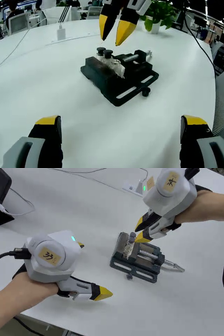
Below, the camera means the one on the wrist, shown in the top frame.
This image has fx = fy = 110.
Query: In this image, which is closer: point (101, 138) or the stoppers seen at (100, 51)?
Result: point (101, 138)
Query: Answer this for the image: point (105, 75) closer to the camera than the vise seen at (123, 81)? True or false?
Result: True.
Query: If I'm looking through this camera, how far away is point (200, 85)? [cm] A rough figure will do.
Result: 24
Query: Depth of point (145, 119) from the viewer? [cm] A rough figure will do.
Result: 16
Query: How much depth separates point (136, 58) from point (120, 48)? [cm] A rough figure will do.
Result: 12
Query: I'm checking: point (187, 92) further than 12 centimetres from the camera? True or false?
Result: True.
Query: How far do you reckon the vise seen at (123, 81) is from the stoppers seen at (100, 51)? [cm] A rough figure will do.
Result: 7
